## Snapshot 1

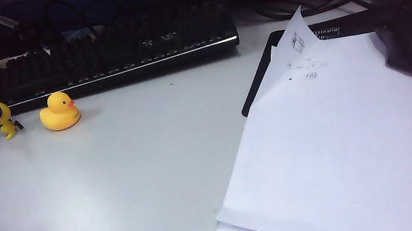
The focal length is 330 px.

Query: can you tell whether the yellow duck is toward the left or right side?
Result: left
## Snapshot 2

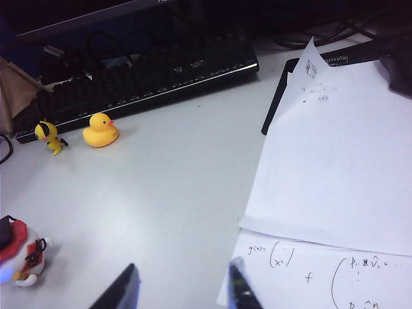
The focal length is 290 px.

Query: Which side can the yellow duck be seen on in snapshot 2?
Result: left
